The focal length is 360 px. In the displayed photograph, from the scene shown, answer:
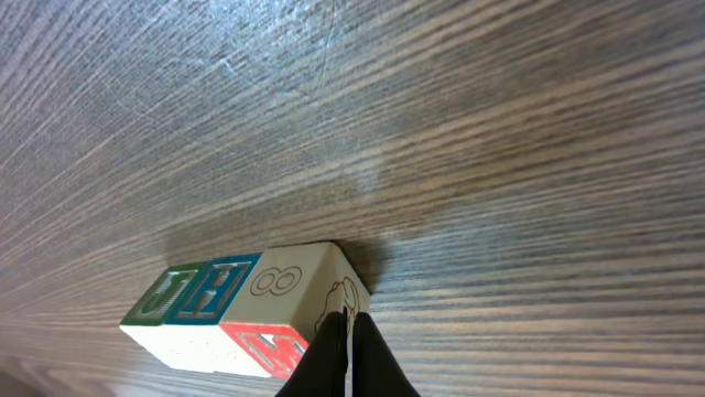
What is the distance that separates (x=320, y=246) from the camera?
0.368 ft

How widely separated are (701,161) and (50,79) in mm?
162

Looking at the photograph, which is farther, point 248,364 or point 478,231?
point 248,364

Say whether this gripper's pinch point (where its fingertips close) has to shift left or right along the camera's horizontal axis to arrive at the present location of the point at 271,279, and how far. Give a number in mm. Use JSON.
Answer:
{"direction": "left", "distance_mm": 24}

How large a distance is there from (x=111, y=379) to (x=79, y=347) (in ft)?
0.214

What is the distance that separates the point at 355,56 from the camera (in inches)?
2.88

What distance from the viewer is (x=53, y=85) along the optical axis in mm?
107

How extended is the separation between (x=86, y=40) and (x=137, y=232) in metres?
0.080

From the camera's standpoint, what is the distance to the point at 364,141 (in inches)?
3.37

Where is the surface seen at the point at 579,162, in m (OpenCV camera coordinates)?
(0.047, -0.007, 0.073)

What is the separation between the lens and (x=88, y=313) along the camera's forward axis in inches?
9.26

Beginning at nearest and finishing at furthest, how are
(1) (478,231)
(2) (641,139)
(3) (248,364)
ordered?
(2) (641,139), (1) (478,231), (3) (248,364)

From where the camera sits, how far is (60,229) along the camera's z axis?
0.552ft

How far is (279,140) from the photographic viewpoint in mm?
93

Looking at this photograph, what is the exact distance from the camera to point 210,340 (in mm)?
114

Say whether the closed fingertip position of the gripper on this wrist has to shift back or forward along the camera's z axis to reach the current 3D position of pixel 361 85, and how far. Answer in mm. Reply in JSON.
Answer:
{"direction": "back", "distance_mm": 18}

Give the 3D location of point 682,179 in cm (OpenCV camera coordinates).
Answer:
(6.5, -0.4, 6.9)

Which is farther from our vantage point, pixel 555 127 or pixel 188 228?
pixel 188 228

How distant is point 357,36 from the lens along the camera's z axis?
7.1cm

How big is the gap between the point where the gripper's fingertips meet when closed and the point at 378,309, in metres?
0.036

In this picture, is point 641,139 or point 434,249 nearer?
point 641,139

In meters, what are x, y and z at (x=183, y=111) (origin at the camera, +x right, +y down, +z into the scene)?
(-0.045, -0.023, 0.097)

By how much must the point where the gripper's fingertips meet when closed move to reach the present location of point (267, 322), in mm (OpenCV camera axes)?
(-22, -1, 2)

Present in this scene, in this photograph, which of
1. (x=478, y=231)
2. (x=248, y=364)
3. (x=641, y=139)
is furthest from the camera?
(x=248, y=364)

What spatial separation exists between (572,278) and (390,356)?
0.056 metres

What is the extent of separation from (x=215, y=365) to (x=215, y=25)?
11.0 cm

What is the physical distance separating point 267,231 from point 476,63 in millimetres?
81
